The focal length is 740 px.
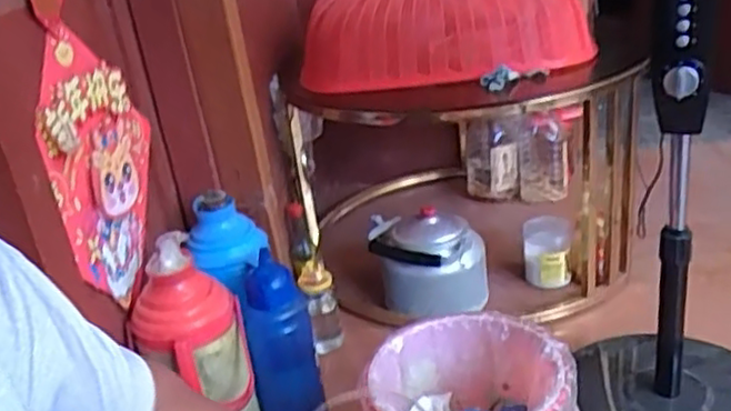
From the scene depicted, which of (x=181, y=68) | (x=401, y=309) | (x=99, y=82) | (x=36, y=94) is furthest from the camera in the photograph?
(x=401, y=309)

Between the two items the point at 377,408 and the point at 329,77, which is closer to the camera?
the point at 377,408

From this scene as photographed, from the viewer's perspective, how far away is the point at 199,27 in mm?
1209

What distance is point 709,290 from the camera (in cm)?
141.0

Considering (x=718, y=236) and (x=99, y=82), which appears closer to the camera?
(x=99, y=82)

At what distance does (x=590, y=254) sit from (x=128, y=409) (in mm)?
1194

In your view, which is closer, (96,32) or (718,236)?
(96,32)

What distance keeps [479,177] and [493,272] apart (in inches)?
14.62

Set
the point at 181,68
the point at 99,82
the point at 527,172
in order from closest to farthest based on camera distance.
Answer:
1. the point at 99,82
2. the point at 181,68
3. the point at 527,172

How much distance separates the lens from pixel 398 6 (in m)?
1.351

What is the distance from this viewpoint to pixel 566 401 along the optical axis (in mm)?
842

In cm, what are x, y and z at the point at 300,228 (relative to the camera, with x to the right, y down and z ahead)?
(-13.3, 4.6, 151.2)

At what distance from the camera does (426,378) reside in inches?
40.25

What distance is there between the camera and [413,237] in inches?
55.58

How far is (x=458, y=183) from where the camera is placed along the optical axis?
1.928 meters

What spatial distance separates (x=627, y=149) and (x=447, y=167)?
60.2cm

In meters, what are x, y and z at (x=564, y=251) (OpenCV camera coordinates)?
(0.392, 0.091, 1.457)

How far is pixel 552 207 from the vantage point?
1.754 m

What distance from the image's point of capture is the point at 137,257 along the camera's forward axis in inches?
43.87

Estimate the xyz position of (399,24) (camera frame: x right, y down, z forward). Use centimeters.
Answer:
(6.2, -32.9, 135.1)

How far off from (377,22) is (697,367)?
2.608 feet

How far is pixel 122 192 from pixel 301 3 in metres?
0.791

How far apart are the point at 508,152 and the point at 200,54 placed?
87.4 cm
